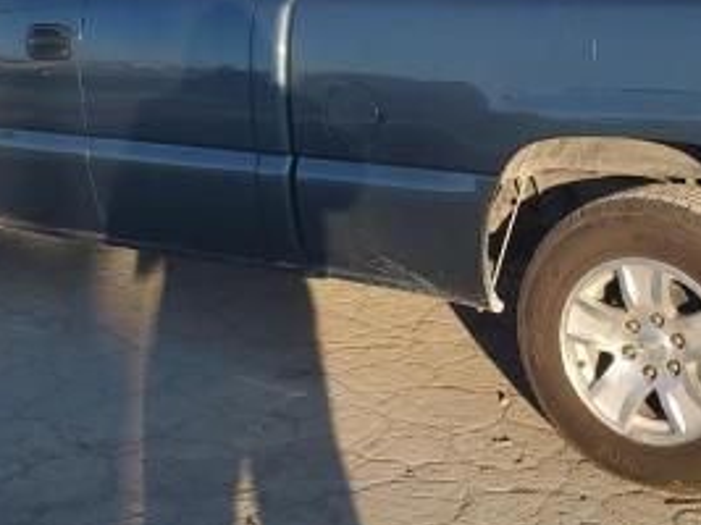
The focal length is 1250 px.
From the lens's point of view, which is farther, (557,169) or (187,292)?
(187,292)

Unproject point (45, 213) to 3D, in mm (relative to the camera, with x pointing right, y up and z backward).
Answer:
(-1099, 184, -4745)

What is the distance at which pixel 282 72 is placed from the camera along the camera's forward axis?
3.78m

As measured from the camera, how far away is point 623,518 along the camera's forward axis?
3322mm

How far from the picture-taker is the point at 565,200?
3.78 meters

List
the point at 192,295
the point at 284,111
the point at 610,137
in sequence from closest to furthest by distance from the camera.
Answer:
the point at 610,137
the point at 284,111
the point at 192,295

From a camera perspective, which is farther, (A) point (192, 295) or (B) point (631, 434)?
(A) point (192, 295)

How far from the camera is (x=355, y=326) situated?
15.9ft

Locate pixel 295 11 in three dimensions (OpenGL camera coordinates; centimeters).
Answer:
(-16, 75, -375)

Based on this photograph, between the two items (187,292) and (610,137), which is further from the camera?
(187,292)

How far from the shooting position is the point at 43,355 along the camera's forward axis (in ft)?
15.6

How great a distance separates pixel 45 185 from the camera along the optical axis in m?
4.66

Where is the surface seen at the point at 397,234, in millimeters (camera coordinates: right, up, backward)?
(143, 83, -3739)

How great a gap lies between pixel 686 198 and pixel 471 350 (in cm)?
150

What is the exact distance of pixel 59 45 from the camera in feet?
14.4

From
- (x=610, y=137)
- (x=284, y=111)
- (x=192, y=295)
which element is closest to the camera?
(x=610, y=137)

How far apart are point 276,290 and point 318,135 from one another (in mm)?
1524

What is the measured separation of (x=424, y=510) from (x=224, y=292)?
1.97 m

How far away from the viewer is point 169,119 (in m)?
4.14

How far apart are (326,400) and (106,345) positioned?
103 centimetres

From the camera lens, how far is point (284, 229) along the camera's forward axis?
3991mm

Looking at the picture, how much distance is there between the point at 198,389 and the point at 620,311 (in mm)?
1567

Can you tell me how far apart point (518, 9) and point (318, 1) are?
70 cm
